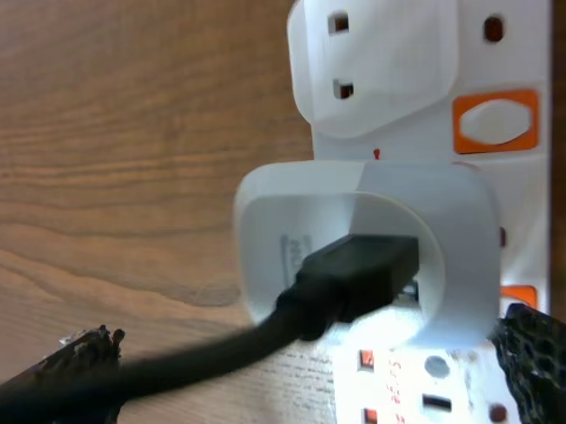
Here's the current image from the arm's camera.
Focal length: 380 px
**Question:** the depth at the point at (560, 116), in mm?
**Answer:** 113

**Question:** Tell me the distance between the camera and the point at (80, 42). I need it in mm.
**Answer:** 207

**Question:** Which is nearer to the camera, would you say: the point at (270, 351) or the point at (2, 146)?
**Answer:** point at (270, 351)

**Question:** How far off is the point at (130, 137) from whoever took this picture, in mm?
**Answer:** 203

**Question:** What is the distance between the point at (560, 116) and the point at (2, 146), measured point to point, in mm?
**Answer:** 308

